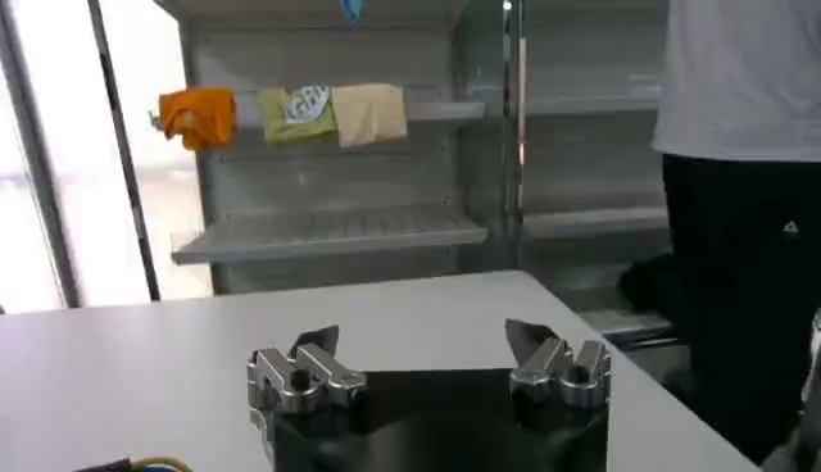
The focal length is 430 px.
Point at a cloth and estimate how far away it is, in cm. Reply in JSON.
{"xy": [198, 110], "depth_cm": 108.8}
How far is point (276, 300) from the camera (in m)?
0.66
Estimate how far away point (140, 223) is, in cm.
104.9
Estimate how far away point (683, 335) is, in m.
1.31
